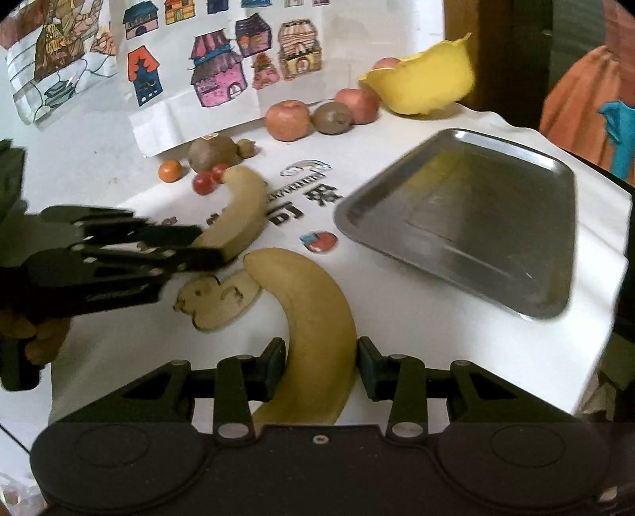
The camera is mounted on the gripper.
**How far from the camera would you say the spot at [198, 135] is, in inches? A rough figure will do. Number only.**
14

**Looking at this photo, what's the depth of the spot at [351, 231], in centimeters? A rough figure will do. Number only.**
23

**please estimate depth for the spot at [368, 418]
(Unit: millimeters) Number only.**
144

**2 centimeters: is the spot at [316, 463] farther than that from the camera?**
yes

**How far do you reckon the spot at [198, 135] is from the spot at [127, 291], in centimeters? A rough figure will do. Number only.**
29

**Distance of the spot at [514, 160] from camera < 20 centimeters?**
no

